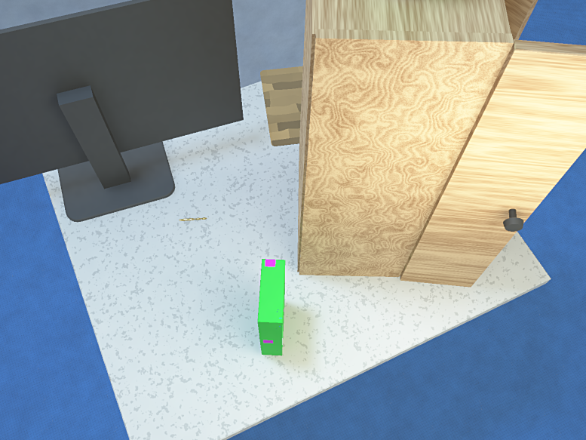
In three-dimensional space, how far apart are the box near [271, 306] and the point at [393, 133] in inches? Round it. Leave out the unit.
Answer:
13
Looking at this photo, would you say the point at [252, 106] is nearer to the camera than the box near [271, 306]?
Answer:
No
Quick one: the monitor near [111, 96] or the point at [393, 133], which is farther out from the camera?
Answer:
monitor near [111, 96]
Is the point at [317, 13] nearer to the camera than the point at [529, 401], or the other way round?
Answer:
point at [317, 13]
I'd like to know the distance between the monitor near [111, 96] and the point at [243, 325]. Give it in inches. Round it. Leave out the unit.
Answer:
18
